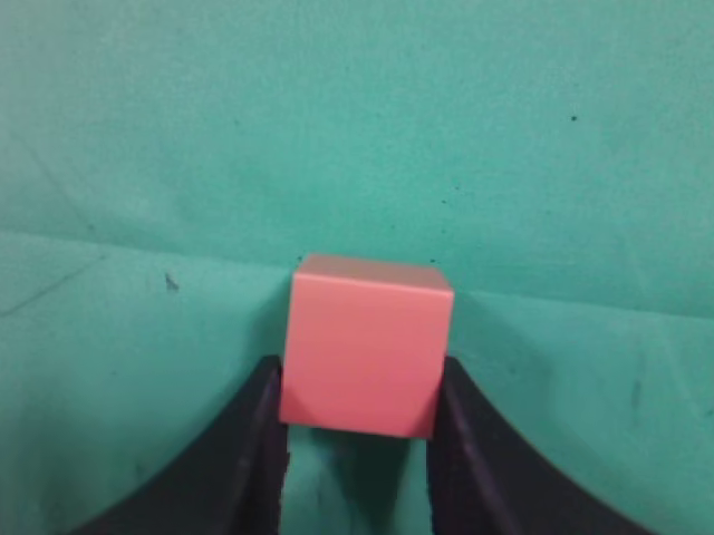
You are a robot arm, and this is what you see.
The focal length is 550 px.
Can you see whether the cube block seen at column 366, row 347 or the spot at pixel column 604, row 190 is farther from the camera?
(a) the spot at pixel column 604, row 190
(b) the cube block seen at column 366, row 347

a

I'd like the distance from the camera to the spot at pixel column 587, row 178.
(a) 3.7 cm
(b) 9.1 cm
(c) 5.8 cm
(d) 14.4 cm

d

In this picture, how far from the camera is the spot at pixel column 611, row 227?
(a) 8.0 cm
(b) 14.5 cm

b

distance from camera to the spot at pixel column 36, row 372?
(a) 134.5 cm
(b) 30.0 cm
(c) 63.6 cm
(d) 14.2 cm

d

Range to the spot at pixel column 637, row 205?
(a) 14.5 cm
(b) 27.3 cm

a

At what distance from the camera does the spot at pixel column 562, row 270 appear?
(a) 29.6 cm
(b) 7.2 cm
(c) 14.6 cm

c

